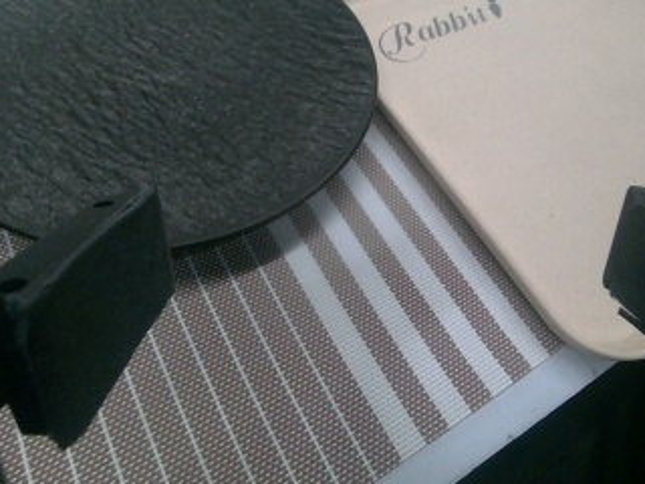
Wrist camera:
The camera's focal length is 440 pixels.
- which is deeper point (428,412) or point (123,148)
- Point (123,148)
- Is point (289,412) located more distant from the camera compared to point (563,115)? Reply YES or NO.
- NO
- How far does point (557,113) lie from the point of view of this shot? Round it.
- About 0.24 m
